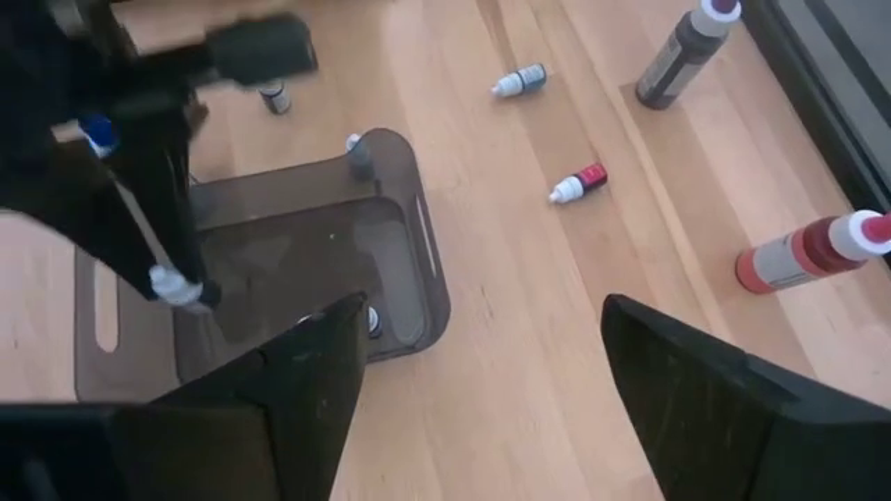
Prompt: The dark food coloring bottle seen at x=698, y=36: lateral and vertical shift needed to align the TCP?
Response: Jog 16.8 cm to the right and 8.6 cm up.

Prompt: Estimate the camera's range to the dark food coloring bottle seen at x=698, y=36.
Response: 31.6 cm or so.

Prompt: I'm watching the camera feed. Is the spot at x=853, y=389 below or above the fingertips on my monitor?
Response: In the picture, the spot at x=853, y=389 is below the fingertips.

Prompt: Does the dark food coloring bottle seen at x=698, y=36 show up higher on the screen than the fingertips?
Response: Yes.

